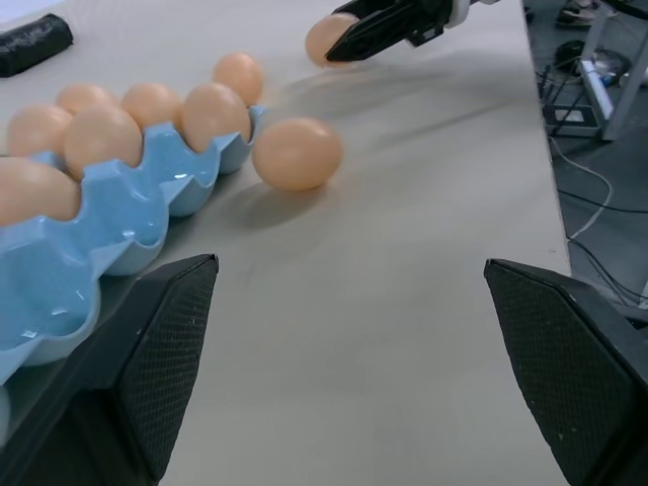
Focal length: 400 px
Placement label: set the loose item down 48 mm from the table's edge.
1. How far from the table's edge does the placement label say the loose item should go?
The label says it should go 48 mm from the table's edge.
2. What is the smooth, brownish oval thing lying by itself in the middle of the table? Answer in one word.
Egg
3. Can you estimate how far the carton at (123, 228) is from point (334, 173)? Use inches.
5
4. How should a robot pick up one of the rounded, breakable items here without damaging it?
Close the grip slowly around its sides with light, even pressure so the shell doesn't crack.
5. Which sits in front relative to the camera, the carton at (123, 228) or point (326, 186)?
carton at (123, 228)
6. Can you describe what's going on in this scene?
Brown eggs sit in a light blue holder on a pale tabletop, with one more lying loose beside it. At the top, another black gripper is holding an egg, while two dark gripper fingers frame the near edge of the view. Cables and a metal frame can be seen on the floor to the right.
